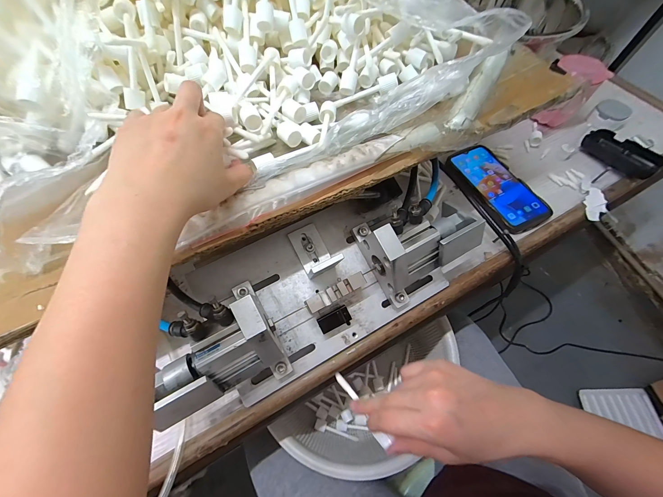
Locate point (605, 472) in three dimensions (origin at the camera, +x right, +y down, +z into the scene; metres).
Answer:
(0.221, 0.181, 0.227)

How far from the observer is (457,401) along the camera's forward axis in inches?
8.84

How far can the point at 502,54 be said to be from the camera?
34.3 centimetres

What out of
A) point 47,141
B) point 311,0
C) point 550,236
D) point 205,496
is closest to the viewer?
point 47,141

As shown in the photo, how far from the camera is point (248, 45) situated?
312 millimetres

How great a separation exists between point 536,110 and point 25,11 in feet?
1.69

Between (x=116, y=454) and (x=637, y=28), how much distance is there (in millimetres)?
1679

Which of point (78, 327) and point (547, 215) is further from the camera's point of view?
point (547, 215)

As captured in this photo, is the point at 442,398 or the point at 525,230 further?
the point at 525,230

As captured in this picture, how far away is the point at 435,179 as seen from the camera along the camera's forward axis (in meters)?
0.34

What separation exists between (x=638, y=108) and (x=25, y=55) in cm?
98.2

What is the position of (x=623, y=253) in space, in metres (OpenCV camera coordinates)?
(1.182, 0.021, 1.139)

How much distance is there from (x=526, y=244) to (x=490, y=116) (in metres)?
0.19

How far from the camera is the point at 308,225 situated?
0.34m

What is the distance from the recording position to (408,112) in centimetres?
27.6

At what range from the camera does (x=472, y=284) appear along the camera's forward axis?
1.218 ft

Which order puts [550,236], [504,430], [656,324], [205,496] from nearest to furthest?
1. [504,430]
2. [550,236]
3. [205,496]
4. [656,324]

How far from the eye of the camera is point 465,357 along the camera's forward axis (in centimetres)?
50.9

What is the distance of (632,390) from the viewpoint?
3.095 feet

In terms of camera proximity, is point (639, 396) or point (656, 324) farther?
point (656, 324)

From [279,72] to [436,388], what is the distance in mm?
366

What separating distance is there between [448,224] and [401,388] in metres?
0.19

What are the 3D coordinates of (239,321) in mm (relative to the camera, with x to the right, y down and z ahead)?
(-82, 65, 251)
